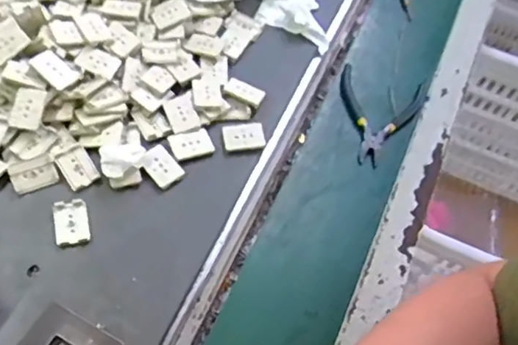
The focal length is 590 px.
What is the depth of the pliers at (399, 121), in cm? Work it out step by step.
Edge pixels: (347, 64), (374, 168)
Actual size across the line of sight ~ 11.6 cm
Size in the image = sqrt((374 - 347)**2 + (168 - 64)**2) = 107 px
Depth = focal length * actual size / size in the image = 590 * 11.6 / 107 = 64.0 cm
